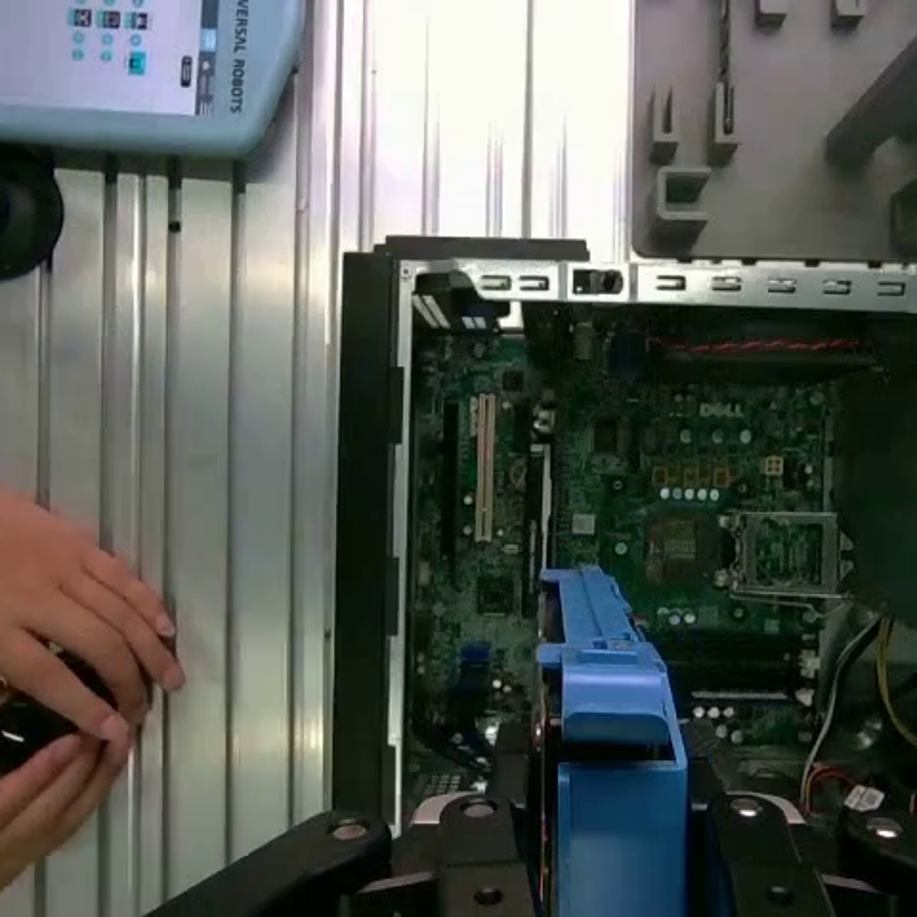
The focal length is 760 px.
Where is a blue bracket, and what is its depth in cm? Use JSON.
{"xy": [623, 801], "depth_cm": 12.4}
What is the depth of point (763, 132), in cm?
46.5
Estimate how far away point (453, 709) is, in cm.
43.9
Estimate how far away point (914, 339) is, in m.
0.35
